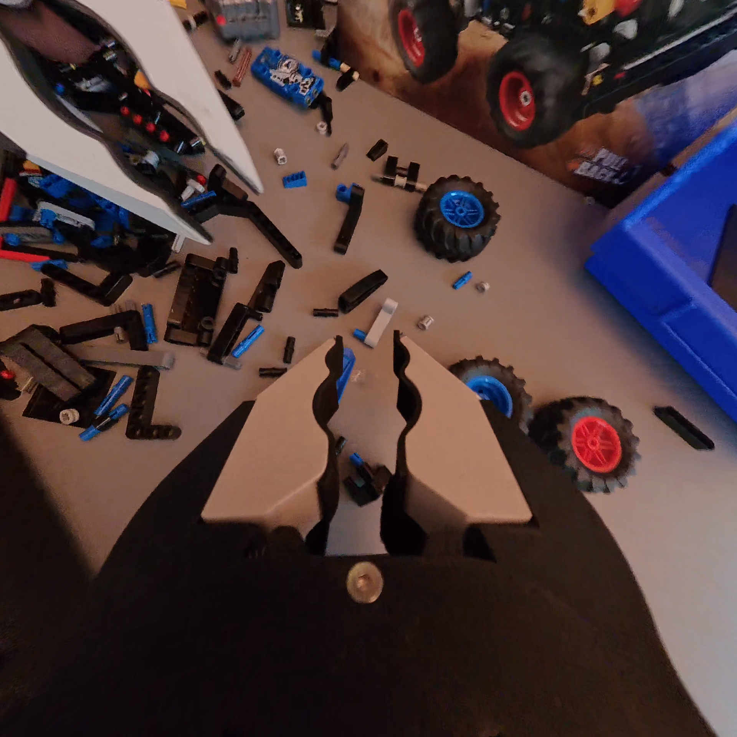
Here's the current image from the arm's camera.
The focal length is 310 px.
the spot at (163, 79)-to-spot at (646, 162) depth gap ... 0.10 m
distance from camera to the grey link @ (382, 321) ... 0.20 m
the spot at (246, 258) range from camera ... 0.20 m
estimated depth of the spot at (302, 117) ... 0.24 m
